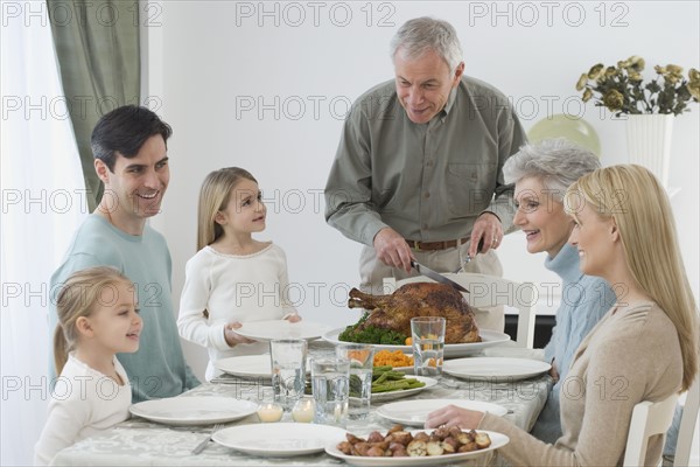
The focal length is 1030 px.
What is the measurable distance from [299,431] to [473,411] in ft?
1.00

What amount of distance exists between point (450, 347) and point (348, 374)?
0.75m

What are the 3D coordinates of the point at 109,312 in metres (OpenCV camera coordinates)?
(-0.49, 0.16, 2.09)

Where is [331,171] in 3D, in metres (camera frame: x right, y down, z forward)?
(-0.06, -0.21, 3.42)

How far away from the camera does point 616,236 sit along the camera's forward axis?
1.93m

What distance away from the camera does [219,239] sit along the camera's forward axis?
327cm

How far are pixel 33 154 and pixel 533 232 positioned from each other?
195 cm

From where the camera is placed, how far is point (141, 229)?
261 cm

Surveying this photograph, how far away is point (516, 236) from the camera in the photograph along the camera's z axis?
454cm

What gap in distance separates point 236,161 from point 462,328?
2.60 meters

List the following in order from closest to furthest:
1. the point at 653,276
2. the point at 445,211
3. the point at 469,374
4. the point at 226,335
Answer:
the point at 653,276 < the point at 469,374 < the point at 226,335 < the point at 445,211

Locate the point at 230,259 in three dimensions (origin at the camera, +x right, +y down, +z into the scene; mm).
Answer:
(-368, 81, 3154)

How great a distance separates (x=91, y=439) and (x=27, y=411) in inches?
81.6

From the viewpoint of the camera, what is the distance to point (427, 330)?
2270mm

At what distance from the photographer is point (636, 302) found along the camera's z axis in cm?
190

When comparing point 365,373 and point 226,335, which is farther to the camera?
point 226,335

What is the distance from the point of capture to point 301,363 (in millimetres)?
1967

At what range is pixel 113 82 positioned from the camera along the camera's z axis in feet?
14.0

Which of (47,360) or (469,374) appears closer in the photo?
(469,374)

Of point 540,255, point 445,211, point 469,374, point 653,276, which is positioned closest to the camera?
point 653,276

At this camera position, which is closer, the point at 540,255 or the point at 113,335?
the point at 113,335

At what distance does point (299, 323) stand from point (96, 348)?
0.83 m

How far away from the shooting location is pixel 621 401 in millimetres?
1739
